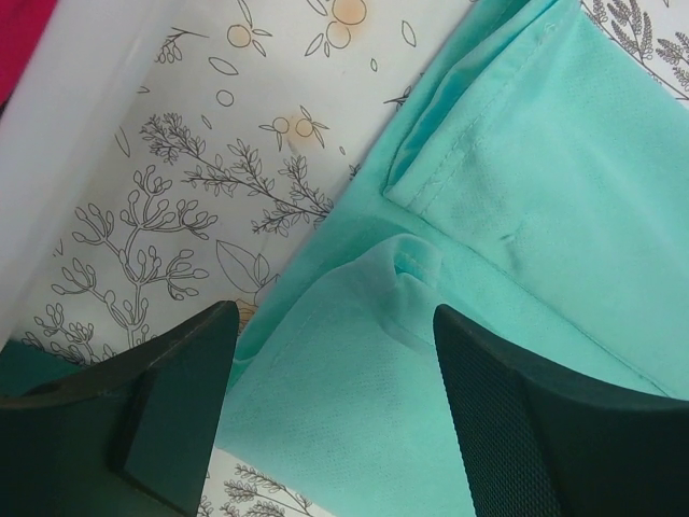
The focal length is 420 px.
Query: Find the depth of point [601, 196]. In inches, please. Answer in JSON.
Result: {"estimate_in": 7}
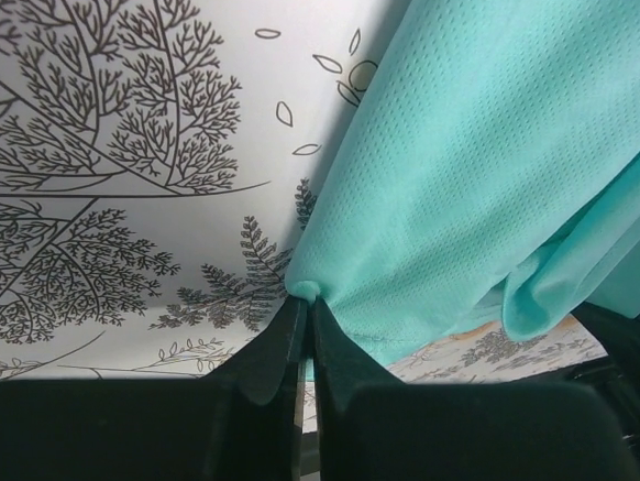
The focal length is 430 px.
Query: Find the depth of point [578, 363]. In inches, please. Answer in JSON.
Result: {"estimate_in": 17}
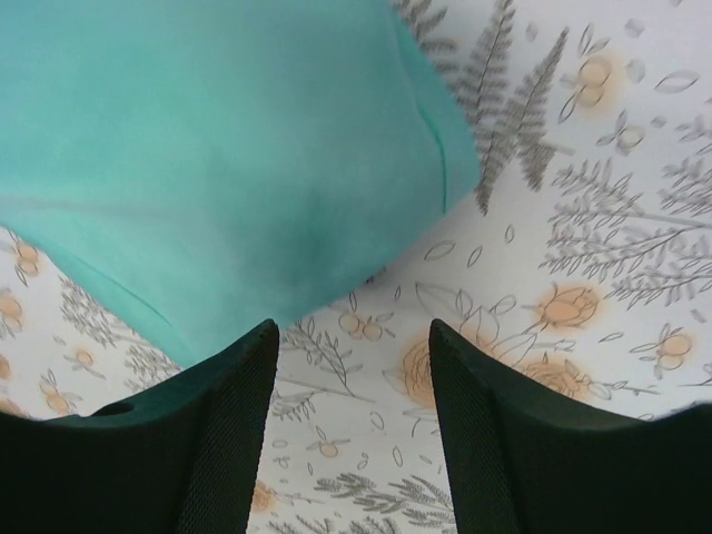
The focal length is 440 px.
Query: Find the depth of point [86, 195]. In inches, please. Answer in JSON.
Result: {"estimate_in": 7}
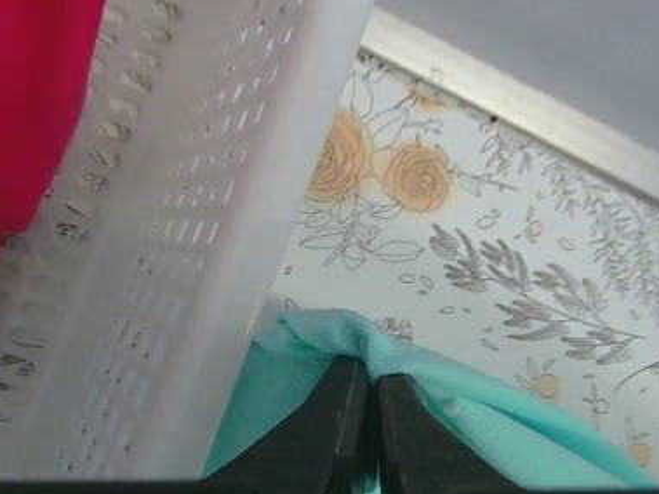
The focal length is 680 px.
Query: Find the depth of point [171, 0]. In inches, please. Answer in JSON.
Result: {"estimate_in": 9}
